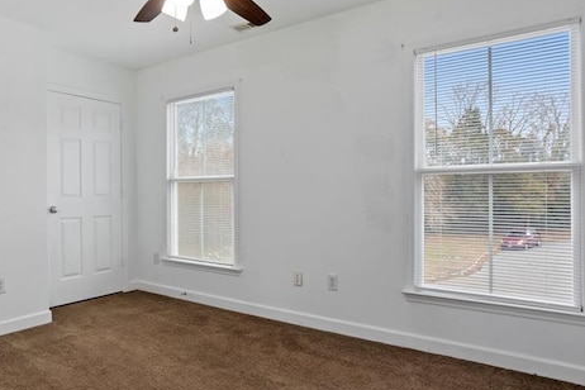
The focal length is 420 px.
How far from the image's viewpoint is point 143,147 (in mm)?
4544

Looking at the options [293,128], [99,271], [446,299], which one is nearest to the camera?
[446,299]

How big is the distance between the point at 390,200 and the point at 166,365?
1859 millimetres

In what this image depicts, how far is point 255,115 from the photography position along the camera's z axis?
371 cm

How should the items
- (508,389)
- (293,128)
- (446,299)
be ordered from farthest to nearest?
1. (293,128)
2. (446,299)
3. (508,389)

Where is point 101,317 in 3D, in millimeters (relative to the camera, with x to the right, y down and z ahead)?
(-1657, 1058, 3603)

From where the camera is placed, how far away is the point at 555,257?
2.62 meters

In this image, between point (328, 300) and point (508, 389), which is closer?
point (508, 389)

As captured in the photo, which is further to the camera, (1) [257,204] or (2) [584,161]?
(1) [257,204]

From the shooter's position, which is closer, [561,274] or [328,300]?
[561,274]

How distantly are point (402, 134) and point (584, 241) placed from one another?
1.21 meters

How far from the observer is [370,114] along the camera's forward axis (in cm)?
315

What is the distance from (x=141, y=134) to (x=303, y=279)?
8.08 feet

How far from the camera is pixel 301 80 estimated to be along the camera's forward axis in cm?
345

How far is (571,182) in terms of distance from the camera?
257 cm

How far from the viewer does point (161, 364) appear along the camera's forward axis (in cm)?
267

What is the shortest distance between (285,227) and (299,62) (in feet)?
4.47

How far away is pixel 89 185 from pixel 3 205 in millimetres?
1040

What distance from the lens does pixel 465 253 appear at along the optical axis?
2.87 meters

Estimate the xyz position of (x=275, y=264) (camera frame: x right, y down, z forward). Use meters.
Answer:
(-0.15, 0.58, 3.62)

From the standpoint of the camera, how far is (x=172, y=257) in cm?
432

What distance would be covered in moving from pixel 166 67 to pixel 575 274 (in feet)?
12.6

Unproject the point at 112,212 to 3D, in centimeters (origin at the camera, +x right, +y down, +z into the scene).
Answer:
(-192, 18, 439)
